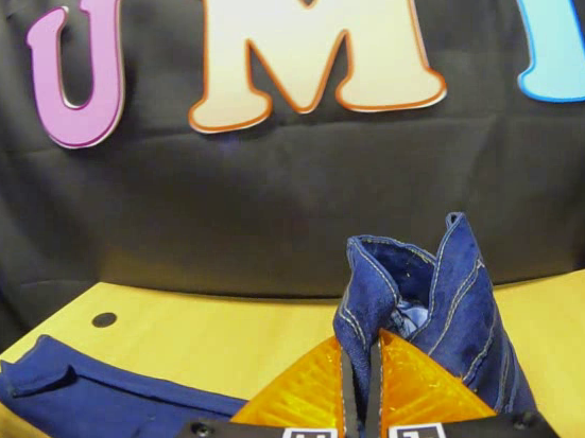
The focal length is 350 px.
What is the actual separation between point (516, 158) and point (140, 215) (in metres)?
0.633

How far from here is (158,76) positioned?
0.466m

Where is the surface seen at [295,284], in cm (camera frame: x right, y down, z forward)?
(0.3, 12.7, 57.0)

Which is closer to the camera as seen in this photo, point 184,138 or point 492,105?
point 492,105

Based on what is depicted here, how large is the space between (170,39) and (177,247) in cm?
39.2

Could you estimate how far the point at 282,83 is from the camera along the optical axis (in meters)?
0.439

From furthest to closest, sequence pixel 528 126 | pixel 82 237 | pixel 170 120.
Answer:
pixel 82 237 > pixel 170 120 > pixel 528 126

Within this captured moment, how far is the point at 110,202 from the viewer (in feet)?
1.886

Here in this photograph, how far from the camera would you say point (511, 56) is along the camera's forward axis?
35.7 cm

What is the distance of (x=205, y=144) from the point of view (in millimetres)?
496

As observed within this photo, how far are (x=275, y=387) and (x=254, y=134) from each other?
1.417 ft

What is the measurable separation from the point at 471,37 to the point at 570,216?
1.247ft

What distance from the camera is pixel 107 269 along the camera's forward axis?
64.4 cm

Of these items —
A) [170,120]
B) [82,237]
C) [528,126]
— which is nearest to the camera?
[528,126]

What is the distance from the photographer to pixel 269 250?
55.4cm

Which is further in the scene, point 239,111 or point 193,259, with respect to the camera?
point 193,259

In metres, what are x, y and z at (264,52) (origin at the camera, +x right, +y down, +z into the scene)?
(-0.049, -0.262, 0.426)

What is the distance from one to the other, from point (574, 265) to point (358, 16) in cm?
62.3

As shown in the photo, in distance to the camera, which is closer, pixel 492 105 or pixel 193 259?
pixel 492 105

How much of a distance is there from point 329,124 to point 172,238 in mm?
347

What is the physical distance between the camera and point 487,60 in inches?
14.51

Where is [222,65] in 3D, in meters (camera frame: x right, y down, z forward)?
(-0.113, -0.248, 0.443)

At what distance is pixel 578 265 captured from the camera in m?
0.467
